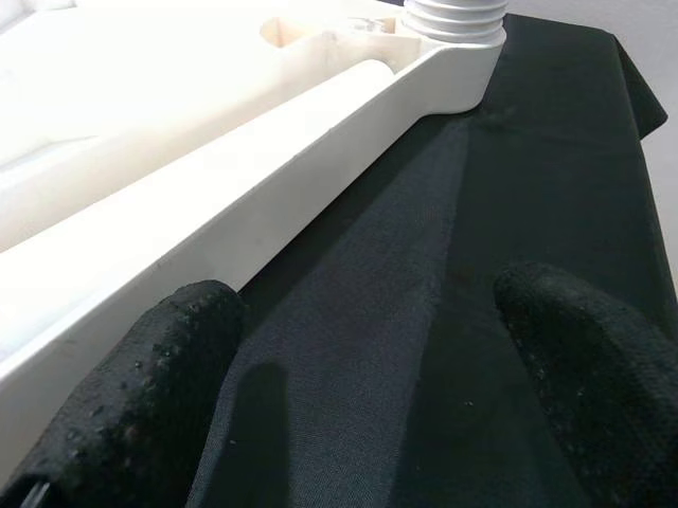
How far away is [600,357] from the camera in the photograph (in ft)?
0.219

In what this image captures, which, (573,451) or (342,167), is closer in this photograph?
(573,451)

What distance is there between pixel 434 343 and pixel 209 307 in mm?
85

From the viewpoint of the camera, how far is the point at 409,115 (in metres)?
0.226

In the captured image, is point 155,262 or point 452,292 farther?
point 452,292

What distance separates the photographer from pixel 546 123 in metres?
0.257

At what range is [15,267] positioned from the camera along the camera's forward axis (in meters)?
0.113

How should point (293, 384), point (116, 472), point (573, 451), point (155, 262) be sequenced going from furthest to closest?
point (293, 384), point (155, 262), point (573, 451), point (116, 472)

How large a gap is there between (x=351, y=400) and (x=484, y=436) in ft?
0.128

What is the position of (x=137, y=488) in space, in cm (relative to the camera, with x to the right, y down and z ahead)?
(-2.7, 3.1, 5.6)

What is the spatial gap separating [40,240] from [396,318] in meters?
0.112

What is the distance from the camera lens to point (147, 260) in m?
0.100

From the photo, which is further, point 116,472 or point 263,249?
point 263,249

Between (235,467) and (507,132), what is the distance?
0.723 feet

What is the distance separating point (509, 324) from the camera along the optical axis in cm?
9.7

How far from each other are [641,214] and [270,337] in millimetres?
177

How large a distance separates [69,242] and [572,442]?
0.437 ft

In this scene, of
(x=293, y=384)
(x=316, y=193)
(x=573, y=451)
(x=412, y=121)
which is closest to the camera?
(x=573, y=451)

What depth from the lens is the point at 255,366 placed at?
13.6cm

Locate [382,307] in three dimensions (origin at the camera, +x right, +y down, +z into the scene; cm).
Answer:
(1.5, 1.9, 15.2)

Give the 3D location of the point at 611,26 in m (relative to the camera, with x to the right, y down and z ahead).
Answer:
(0.278, -0.235, 0.436)

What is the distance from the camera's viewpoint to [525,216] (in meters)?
0.191

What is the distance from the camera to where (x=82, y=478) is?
1.98 inches
